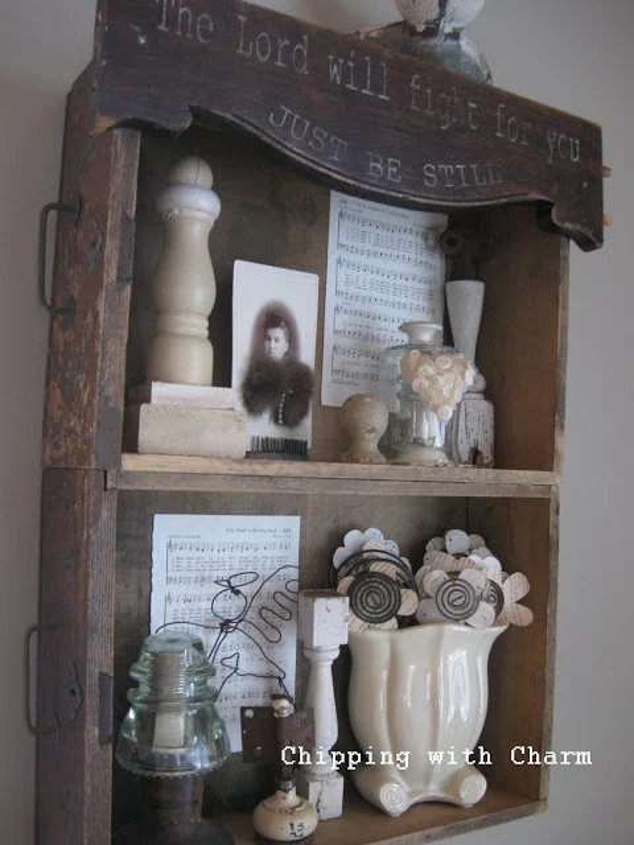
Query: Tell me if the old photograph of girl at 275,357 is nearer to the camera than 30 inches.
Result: No.
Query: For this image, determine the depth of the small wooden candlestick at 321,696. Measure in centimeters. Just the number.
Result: 99.4
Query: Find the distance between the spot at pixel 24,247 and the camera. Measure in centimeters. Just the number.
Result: 94.6
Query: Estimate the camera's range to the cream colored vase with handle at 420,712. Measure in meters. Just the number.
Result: 1.017
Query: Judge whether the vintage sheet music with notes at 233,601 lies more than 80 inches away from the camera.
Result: No.
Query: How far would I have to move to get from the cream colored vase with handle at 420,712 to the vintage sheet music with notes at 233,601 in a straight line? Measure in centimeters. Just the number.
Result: 17.5
